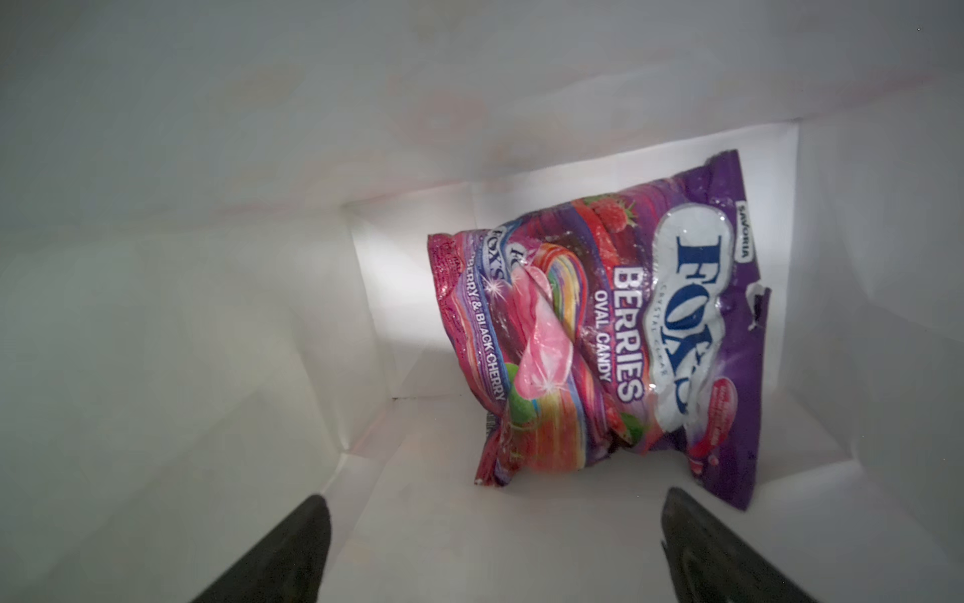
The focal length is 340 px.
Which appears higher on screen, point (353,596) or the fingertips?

The fingertips

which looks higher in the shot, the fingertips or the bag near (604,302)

The bag near (604,302)

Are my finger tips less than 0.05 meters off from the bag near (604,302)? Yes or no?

No

